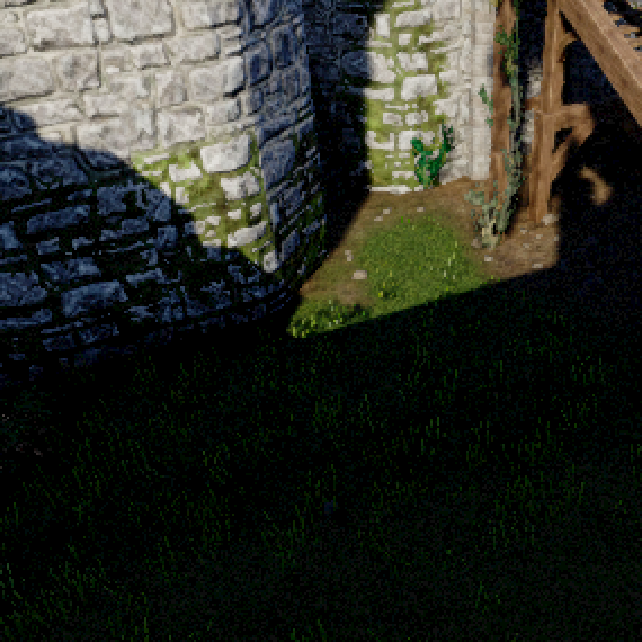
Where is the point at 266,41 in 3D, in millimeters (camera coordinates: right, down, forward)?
(-866, -4861, 13256)

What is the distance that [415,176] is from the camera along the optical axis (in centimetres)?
1931

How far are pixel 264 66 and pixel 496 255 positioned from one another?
6.42 metres

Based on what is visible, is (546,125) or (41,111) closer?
(41,111)

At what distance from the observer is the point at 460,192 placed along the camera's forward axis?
751 inches

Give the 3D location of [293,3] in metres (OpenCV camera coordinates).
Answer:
(-0.41, -5.80, 13.92)

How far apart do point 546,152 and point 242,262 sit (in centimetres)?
737

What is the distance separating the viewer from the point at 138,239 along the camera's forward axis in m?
13.3

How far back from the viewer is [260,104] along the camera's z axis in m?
13.3

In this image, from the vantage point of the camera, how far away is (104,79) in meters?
11.9

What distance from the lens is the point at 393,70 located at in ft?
58.9

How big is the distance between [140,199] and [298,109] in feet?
12.3

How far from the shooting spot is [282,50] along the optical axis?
1378 cm

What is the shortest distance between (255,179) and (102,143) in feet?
8.85

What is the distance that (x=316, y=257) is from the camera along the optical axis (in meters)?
16.3

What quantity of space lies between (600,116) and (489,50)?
321 cm

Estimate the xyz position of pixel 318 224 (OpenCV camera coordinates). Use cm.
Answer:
(4, -209, 1618)

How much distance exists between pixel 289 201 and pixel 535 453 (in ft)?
24.3

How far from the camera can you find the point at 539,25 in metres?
18.4
